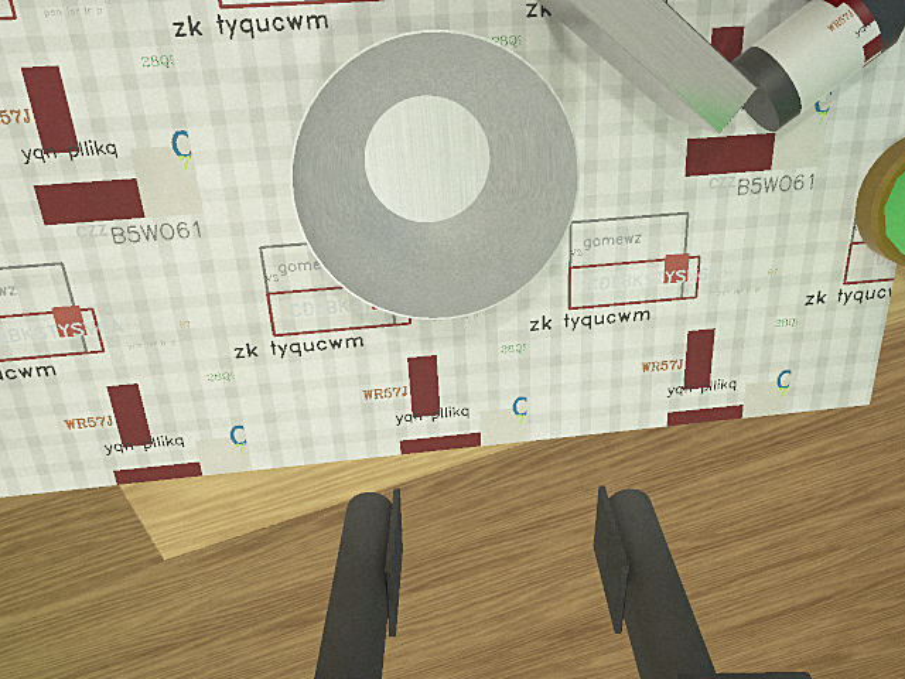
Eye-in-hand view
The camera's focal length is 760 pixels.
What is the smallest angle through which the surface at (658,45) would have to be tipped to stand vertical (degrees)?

90

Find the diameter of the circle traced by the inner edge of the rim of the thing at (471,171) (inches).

5.9

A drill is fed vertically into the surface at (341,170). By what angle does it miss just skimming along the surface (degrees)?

41

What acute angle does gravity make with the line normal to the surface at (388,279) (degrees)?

65

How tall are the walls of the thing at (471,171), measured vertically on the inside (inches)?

2.7

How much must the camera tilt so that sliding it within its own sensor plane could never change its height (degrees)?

25

